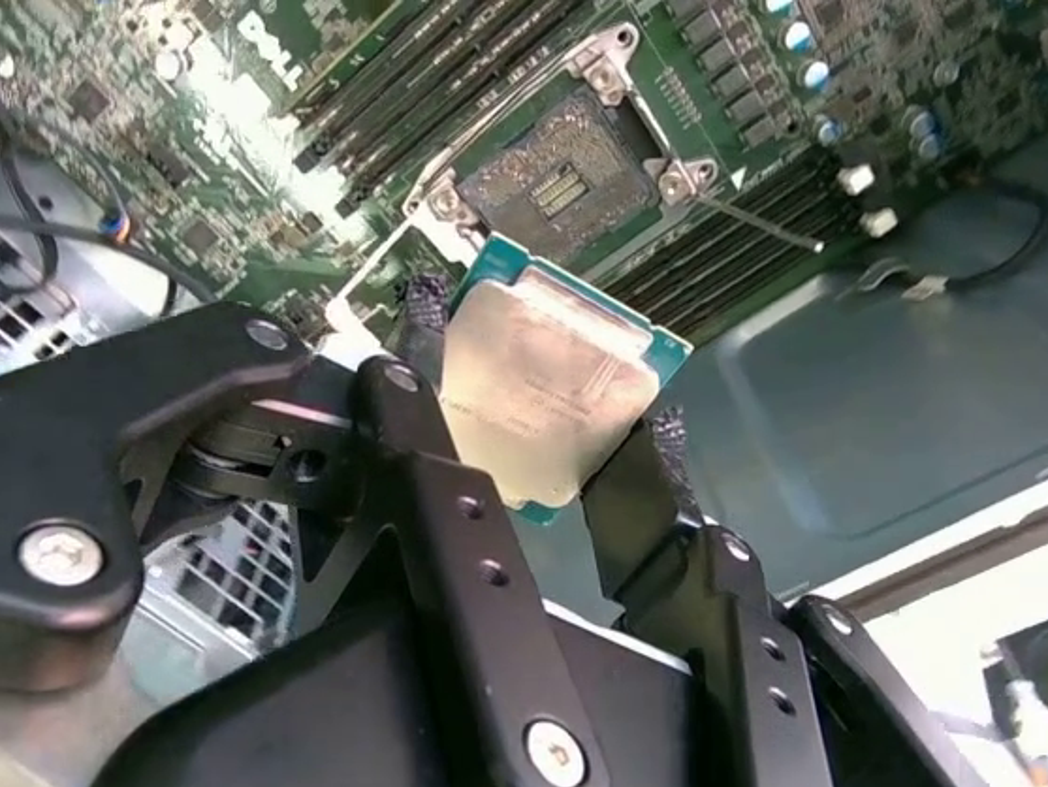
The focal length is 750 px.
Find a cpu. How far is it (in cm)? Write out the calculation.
Position in the image: (552, 386)
Opposite edges: (445, 333), (621, 438)
Apparent size = sqrt((621 - 445)**2 + (438 - 333)**2) = 205 px
True size ~ 4.1 cm
Distance from the camera = focal length * true size / apparent size = 750 * 4.1 / 205 = 15.0 cm
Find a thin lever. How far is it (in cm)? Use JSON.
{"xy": [759, 224], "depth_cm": 28.4}
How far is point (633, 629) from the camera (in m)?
0.123
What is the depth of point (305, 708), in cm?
6.2
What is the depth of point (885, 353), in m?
0.248
